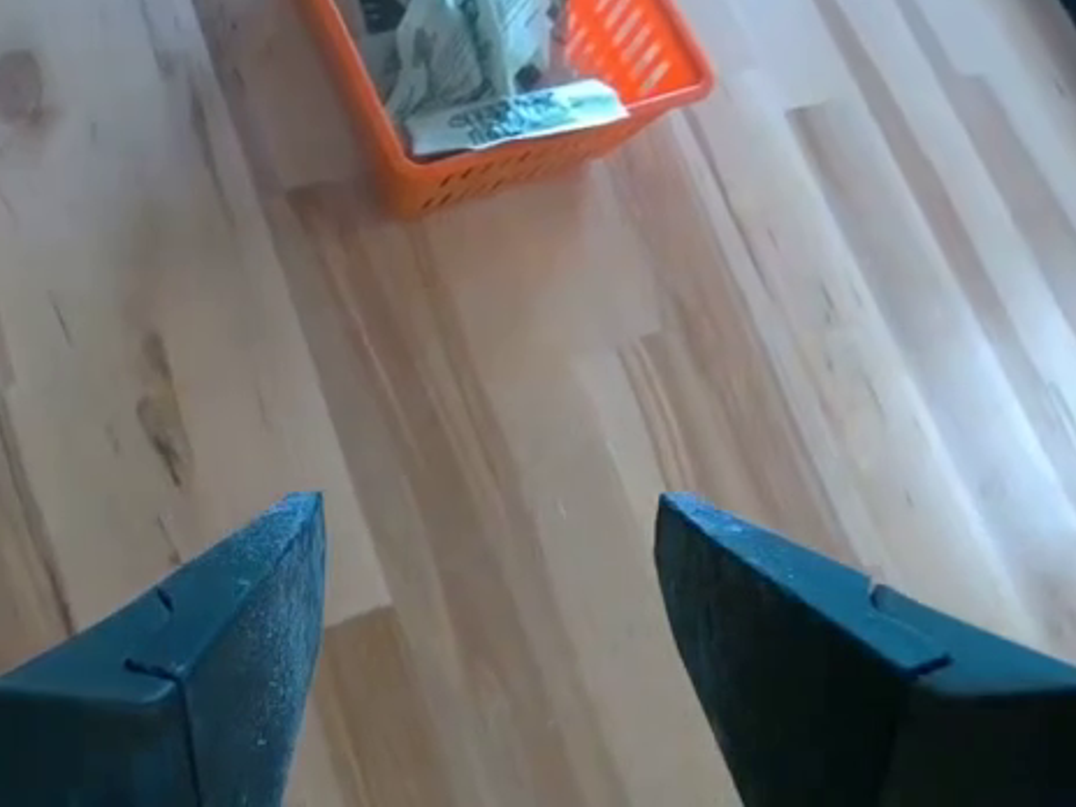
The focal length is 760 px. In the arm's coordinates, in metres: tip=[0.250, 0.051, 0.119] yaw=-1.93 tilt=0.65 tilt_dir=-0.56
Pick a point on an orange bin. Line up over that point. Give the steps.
Orange bin: at (631, 49)
Going straight down, the gripper lands at: (399, 566)
Offset right in the image ≈ 0.074 m
Offset up in the image ≈ 0.174 m
Image right, in the arm's axes = (cos(yaw), sin(yaw)) = (cos(-1.93), sin(-1.93)) = (-0.352, -0.936)
Image up, in the arm's axes = (-sin(yaw), cos(yaw)) = (0.936, -0.352)
Move = offset right × image right + offset up × image up = 0.074 × (-0.352, -0.936) + 0.174 × (0.936, -0.352) = (0.137, -0.131) m
Goal = tip + move = (0.250, 0.051) + (0.137, -0.131) = (0.387, -0.080) m
Length of the move = √(0.137² + (-0.131)²) = 0.190 m
Lined up before moving (within 0.02 m)? 0.190 ≥ 0.02, so no
